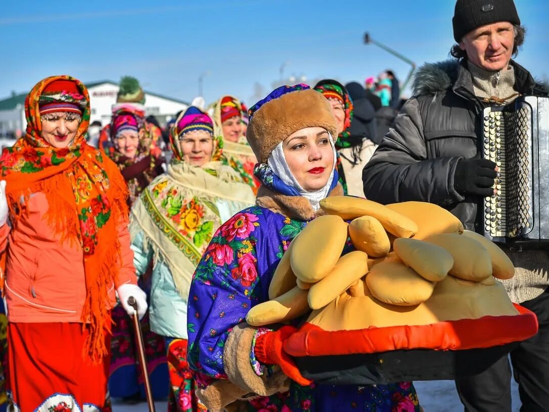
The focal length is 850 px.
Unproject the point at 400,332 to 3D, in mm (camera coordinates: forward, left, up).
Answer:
(1985, -295, -294)

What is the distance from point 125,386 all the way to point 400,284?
4576 mm

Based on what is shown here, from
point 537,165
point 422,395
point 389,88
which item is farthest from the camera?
point 389,88

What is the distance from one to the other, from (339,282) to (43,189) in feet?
9.17

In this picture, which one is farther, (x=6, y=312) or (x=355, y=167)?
(x=355, y=167)

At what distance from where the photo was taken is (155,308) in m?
5.24

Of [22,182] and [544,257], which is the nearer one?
[544,257]

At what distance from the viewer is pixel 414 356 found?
202 cm

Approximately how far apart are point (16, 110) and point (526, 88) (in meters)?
45.9

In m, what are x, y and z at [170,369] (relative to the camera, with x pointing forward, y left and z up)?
(5.13, 0.63, -0.99)

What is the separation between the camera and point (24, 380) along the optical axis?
4480mm

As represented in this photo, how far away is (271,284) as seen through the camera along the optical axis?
2.35 m

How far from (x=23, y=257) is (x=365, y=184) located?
1.92 m

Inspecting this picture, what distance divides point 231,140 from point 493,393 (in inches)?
204

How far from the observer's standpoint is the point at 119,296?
184 inches

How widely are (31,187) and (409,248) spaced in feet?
9.62

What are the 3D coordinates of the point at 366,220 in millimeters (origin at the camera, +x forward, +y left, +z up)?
(2155, -233, -37)

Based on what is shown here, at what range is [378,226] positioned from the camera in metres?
2.15

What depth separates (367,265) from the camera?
2.18 m

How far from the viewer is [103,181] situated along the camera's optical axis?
4782 millimetres

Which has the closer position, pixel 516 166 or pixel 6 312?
pixel 516 166

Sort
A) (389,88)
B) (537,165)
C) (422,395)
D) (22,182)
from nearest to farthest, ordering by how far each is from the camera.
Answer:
(537,165)
(22,182)
(422,395)
(389,88)

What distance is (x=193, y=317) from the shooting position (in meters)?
2.58
